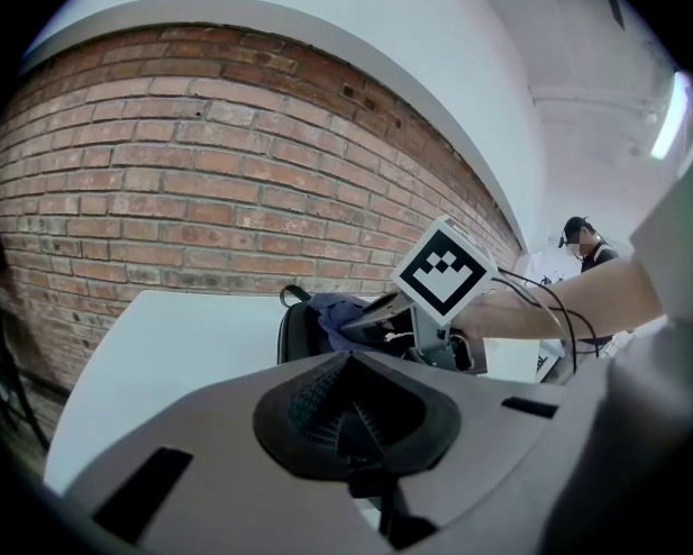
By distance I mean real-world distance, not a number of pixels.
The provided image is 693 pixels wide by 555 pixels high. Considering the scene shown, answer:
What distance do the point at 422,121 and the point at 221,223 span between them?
735 millimetres

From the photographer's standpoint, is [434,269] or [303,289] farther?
[303,289]

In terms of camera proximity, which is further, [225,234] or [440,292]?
[225,234]

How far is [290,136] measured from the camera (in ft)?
1.07

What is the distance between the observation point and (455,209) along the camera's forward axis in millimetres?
718

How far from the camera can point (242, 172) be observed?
1.038ft

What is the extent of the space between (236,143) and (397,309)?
467mm

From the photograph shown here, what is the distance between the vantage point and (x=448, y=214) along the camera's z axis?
2.309 feet

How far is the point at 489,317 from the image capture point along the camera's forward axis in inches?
5.35

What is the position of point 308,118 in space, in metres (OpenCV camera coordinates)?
(-0.097, -0.399, 0.321)

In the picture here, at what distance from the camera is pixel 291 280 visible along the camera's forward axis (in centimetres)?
48.7

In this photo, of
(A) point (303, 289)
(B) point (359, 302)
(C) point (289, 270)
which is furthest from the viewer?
(A) point (303, 289)

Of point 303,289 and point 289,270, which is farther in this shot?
point 303,289

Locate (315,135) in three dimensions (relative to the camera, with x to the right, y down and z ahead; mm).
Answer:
(-81, -363, 349)

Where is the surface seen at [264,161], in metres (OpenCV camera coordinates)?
(-0.195, -0.274, 0.328)

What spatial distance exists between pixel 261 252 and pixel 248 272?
0.216ft

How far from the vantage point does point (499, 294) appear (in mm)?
138

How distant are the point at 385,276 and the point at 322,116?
57.5cm

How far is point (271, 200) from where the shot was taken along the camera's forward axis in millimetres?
375

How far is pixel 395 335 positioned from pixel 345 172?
44.2 centimetres

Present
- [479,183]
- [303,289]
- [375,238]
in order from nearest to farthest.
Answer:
[303,289] → [375,238] → [479,183]

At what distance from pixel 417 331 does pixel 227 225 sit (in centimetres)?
44.4

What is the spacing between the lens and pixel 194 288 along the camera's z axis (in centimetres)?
36.2
